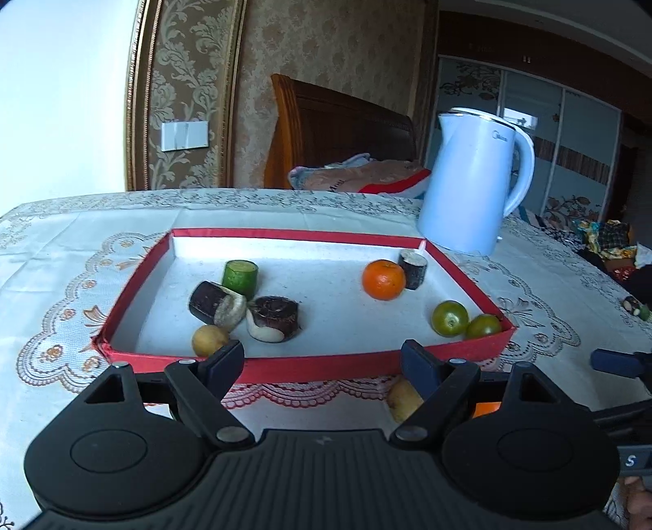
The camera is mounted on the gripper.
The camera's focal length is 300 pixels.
Prompt: Camera distance of the surface at 442,226 in inches? No need to be exact. Answer in a sentence.
Response: The surface at 442,226 has a depth from the camera of 18 in.

Prompt: closer one? the surface at 257,107 / the surface at 551,191
Answer in a sentence.
Response: Weighing the surface at 257,107 against the surface at 551,191 for camera distance, the nearer is the surface at 257,107.

Prompt: What's the z-distance of the surface at 499,133 from the camera in inches? No need to be exact. Answer in a sentence.
Response: From where the picture was taken, the surface at 499,133 is about 15 in away.

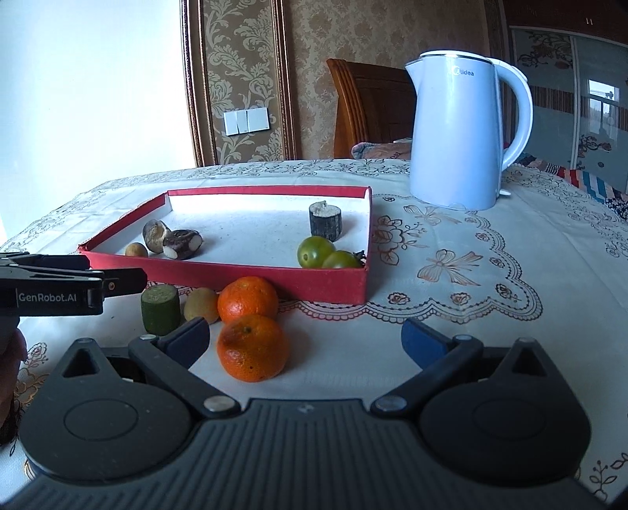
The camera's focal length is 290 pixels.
Prompt: Camera distance of the surface at 368,71 in inches? No need to be exact. Answer in a sentence.
Response: The surface at 368,71 has a depth from the camera of 48 in.

Prompt: closer one? the surface at 447,93 / the surface at 286,90
Answer in a sentence.
Response: Weighing the surface at 447,93 against the surface at 286,90 for camera distance, the nearer is the surface at 447,93.

Prompt: What's the z-distance of the surface at 337,168 from the camera in inches? No need to be exact. Answer in a sentence.
Response: From where the picture was taken, the surface at 337,168 is about 23 in away.

